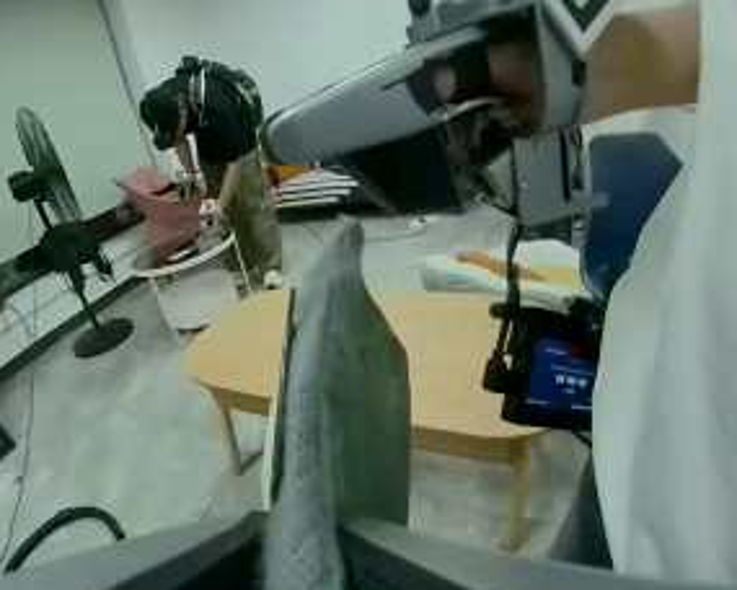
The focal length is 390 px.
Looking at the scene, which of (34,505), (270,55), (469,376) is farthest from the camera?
(270,55)

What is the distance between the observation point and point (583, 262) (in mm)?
1191

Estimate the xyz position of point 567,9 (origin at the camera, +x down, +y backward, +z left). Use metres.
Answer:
(-0.120, -0.144, -0.089)

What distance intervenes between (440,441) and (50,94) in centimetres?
348.9

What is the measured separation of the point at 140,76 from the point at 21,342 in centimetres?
249.6

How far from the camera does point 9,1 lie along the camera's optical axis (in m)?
1.73

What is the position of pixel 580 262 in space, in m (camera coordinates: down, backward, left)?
(-0.104, -1.205, -0.668)

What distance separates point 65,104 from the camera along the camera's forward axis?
7.726 ft

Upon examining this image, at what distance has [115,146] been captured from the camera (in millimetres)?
2838

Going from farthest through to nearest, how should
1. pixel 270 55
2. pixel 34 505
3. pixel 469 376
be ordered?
1. pixel 270 55
2. pixel 34 505
3. pixel 469 376

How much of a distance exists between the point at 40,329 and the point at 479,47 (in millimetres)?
3003

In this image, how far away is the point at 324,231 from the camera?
320.6cm

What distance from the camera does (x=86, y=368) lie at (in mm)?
1871

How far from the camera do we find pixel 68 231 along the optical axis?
2.22 m

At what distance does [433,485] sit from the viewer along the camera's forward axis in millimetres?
1134

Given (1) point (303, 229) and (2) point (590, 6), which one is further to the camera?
(1) point (303, 229)

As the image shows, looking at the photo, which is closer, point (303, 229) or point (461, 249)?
point (461, 249)

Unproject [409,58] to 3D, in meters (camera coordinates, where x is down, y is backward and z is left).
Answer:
(-0.101, -0.157, -0.021)

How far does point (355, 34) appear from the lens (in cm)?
320.5

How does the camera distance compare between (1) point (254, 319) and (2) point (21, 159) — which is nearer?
(1) point (254, 319)

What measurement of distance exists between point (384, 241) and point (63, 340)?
2454 mm

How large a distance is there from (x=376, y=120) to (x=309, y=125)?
2.9cm

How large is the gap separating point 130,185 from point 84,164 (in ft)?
1.72
